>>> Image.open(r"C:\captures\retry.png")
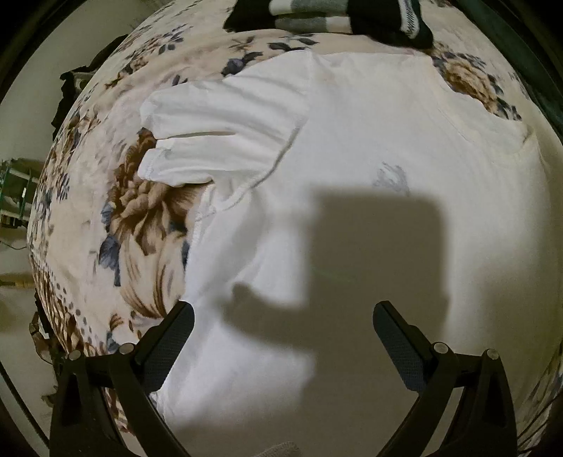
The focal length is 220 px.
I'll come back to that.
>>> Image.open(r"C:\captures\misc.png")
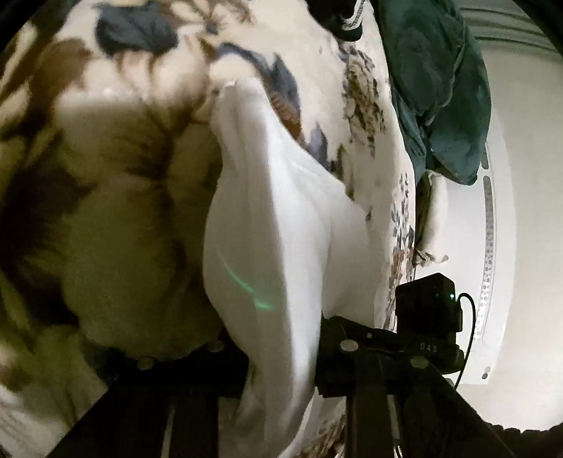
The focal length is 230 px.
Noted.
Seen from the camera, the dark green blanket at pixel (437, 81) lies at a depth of 412 millimetres.
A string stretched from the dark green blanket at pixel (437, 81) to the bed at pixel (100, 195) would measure 701 millimetres.
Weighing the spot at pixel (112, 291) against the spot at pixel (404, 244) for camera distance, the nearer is the spot at pixel (112, 291).
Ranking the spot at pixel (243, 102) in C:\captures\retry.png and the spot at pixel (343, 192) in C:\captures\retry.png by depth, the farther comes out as the spot at pixel (243, 102) in C:\captures\retry.png.
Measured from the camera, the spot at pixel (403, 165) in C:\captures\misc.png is 477 millimetres away.
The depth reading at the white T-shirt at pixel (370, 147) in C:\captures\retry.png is 159 millimetres.
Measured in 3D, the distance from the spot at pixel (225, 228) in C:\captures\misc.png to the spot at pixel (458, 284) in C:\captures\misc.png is 918 millimetres.
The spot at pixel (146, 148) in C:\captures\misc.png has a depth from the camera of 79 millimetres.
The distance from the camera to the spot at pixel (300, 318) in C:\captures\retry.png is 146 millimetres.
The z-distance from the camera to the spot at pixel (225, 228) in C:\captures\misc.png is 82 millimetres.
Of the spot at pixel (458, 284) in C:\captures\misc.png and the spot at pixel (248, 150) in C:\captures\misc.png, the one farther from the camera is the spot at pixel (458, 284) in C:\captures\misc.png.
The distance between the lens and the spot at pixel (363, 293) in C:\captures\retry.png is 142 millimetres.
